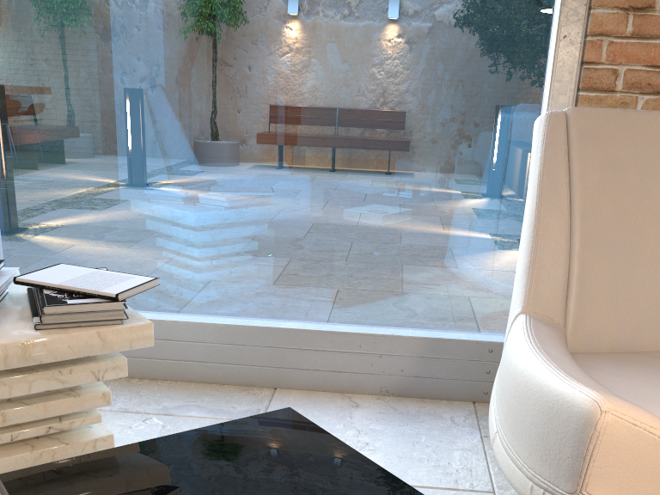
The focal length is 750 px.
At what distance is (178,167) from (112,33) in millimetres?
447

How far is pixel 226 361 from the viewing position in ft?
8.57

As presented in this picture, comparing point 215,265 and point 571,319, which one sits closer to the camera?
point 571,319

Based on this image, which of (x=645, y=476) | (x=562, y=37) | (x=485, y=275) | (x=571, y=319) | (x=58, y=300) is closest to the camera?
(x=645, y=476)

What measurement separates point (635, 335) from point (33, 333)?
1.46 metres

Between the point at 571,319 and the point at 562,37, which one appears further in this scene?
the point at 562,37

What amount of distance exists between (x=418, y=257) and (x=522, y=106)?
1.87 ft

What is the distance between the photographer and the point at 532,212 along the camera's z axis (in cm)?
191

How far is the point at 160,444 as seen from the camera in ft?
4.62

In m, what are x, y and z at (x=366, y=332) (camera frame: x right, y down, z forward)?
(0.13, 0.29, 2.56)

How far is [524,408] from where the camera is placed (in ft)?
4.67

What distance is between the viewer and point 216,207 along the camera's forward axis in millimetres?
2578

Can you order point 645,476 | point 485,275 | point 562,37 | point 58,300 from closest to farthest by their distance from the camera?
1. point 645,476
2. point 58,300
3. point 562,37
4. point 485,275

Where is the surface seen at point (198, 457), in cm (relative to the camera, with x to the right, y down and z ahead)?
(-25, 39, 136)

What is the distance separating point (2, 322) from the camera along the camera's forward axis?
1.62m

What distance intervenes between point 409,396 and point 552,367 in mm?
1220

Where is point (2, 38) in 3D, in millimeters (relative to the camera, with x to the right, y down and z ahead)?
(-1047, -658, 2539)

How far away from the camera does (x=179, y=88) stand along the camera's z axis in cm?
252

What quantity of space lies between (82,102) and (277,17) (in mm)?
693

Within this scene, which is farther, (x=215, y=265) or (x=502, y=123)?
(x=215, y=265)

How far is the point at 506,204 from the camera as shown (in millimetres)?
2487

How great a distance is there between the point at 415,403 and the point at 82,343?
1.30 meters

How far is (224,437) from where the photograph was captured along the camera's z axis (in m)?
1.45
